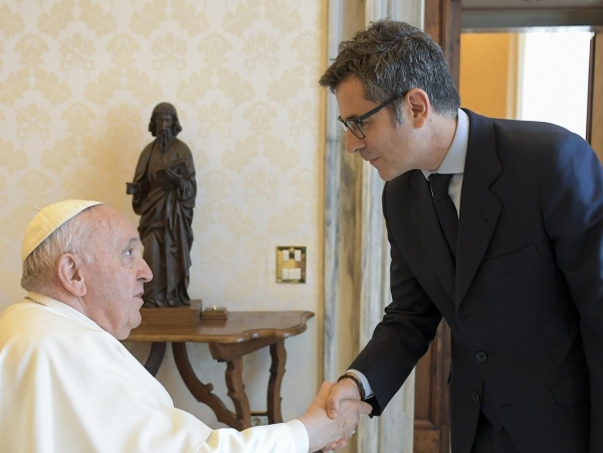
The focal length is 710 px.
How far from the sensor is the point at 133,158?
3572 millimetres

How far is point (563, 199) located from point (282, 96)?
213 centimetres

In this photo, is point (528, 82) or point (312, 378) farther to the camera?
point (528, 82)

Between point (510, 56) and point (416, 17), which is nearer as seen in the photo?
point (416, 17)

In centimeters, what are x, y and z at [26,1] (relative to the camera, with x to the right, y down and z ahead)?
(-137, -112, 348)

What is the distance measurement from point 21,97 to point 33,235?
2036 mm

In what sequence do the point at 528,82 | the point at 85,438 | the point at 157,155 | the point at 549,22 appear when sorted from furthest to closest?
1. the point at 528,82
2. the point at 549,22
3. the point at 157,155
4. the point at 85,438

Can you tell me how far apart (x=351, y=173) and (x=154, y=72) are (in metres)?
1.11

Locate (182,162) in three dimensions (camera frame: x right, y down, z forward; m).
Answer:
(-0.55, -0.30, 3.26)

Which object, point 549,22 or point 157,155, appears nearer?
point 157,155

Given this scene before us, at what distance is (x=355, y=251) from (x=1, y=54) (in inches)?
79.9

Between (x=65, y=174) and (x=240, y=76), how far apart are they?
102 centimetres

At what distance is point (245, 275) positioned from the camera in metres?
3.63

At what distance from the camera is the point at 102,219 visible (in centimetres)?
181

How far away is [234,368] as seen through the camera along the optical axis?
3229mm

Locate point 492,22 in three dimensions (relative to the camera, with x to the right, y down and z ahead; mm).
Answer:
(1166, -1241, 4335)

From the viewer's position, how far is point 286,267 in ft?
11.9

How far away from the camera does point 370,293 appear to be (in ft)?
11.6

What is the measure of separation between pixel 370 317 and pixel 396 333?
1.33 meters

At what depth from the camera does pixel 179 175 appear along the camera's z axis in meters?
3.24

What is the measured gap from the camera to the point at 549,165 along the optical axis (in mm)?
1673

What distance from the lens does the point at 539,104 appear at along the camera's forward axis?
7048 millimetres

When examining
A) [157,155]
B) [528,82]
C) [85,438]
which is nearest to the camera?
[85,438]
